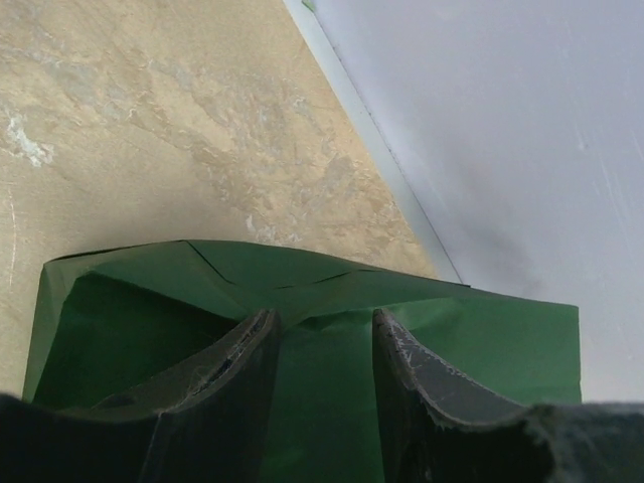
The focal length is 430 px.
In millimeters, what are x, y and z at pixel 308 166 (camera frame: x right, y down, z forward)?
(-7, -39, 229)

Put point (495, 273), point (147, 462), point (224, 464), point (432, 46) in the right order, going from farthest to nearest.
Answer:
point (495, 273), point (432, 46), point (224, 464), point (147, 462)

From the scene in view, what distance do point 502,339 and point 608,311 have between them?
0.086 meters

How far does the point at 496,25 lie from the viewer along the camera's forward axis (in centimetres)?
18.0

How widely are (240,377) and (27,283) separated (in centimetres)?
12.0

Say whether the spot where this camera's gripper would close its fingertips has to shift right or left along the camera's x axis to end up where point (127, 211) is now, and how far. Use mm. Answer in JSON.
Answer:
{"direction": "left", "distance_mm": 82}

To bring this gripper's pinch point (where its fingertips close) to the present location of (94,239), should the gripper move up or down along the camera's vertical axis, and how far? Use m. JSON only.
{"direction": "up", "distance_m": 0.026}

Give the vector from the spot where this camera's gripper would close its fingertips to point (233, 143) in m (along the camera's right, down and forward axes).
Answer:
(-0.042, -0.072, 0.060)

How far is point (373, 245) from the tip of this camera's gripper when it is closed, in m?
0.111

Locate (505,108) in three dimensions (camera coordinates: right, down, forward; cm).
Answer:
(8.8, -6.3, 20.2)

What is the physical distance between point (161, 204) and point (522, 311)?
0.171 meters

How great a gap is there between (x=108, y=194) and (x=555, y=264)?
231 millimetres

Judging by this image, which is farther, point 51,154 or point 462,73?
point 462,73

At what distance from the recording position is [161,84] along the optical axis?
0.627 feet

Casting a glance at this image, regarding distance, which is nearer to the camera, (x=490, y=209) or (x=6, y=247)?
(x=6, y=247)

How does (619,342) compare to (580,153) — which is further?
(619,342)

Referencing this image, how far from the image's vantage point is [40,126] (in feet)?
0.555

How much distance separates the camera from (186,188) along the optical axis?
7.78 inches

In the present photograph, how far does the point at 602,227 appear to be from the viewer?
20.3 cm

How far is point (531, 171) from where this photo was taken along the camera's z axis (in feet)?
0.696

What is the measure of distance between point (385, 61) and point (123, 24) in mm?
130

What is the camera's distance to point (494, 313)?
7.61 inches

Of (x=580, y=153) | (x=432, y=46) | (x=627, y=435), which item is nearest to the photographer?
(x=627, y=435)

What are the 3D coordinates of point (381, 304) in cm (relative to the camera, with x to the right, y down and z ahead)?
(2.5, 2.6, 17.5)

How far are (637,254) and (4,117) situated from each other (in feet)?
0.897

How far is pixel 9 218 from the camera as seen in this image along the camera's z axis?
0.165 m

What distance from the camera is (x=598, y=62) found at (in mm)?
160
